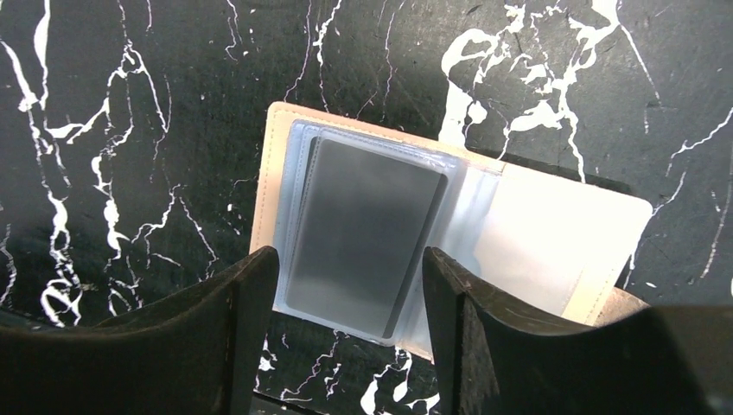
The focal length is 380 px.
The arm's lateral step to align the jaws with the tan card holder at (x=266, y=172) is 3.7 cm left.
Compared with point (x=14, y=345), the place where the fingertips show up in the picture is higher.
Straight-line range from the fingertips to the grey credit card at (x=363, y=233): 1.9 cm.
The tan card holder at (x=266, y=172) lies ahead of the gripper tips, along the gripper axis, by 3.9 cm.
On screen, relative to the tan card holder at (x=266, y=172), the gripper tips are lower.
